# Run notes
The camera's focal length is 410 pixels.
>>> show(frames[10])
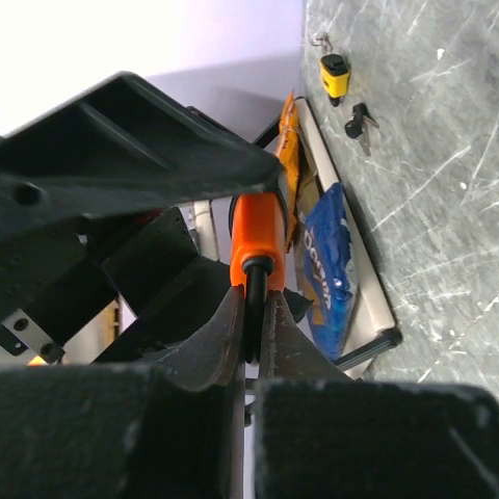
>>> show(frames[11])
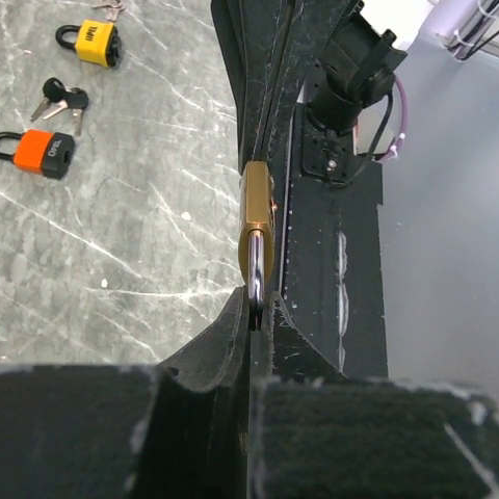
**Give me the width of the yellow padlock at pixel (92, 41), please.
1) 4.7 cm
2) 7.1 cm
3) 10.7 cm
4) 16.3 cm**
1)

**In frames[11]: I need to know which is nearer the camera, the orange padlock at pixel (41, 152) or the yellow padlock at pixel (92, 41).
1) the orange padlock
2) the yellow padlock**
1)

